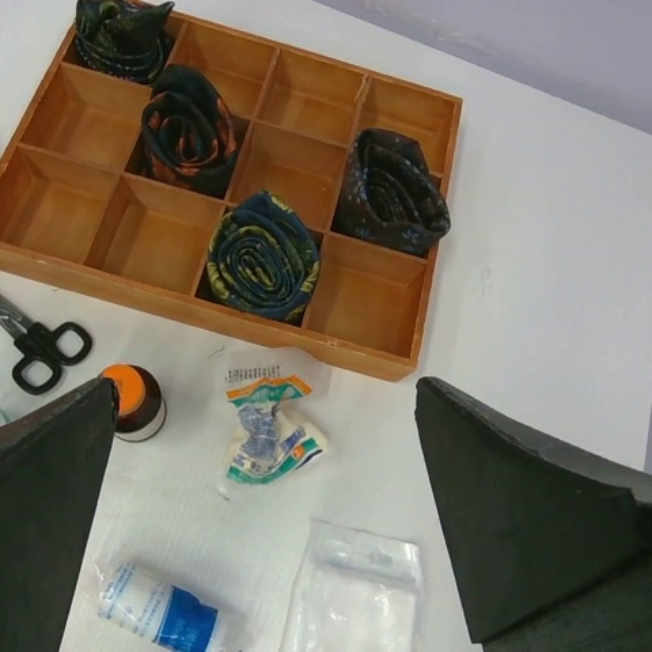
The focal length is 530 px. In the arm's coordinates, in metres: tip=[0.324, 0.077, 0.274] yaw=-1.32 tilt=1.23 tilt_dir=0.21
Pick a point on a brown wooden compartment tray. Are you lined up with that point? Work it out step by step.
Brown wooden compartment tray: at (68, 216)
Where the gripper would land if lowered straight down: (226, 466)
Error right in the picture ≈ -0.136 m
Error up in the picture ≈ 0.200 m
Picture right, in the arm's axes = (cos(yaw), sin(yaw)) = (cos(-1.32), sin(-1.32)) = (0.248, -0.969)
Picture up, in the arm's axes = (-sin(yaw), cos(yaw)) = (0.969, 0.248)
Move = error right · picture right + error up · picture up = -0.136 · (0.248, -0.969) + 0.200 · (0.969, 0.248) = (0.160, 0.181) m
Target = tip + move = (0.324, 0.077) + (0.160, 0.181) = (0.484, 0.258) m
Distance to move = √(0.160² + 0.181²) = 0.242 m
Lined up (within 0.02 m)? 0.242 ≥ 0.02, so no
